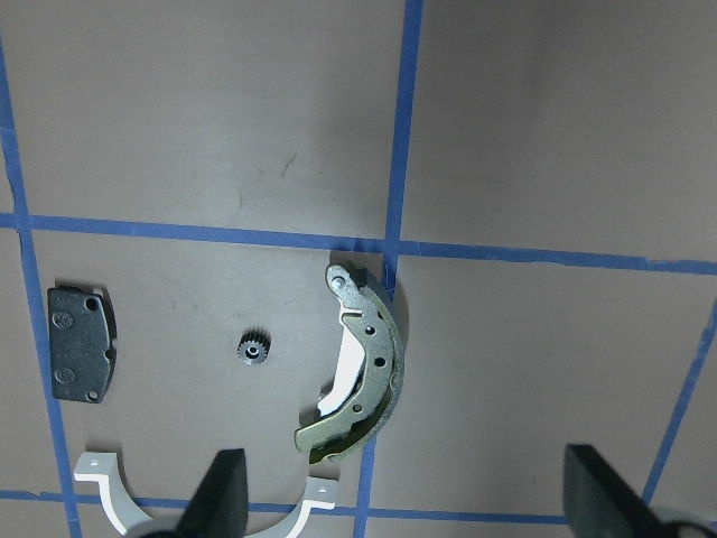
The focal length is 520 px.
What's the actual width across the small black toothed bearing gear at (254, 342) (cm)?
Just about 2.2 centimeters.
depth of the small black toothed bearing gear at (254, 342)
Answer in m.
Close to 0.364 meters.
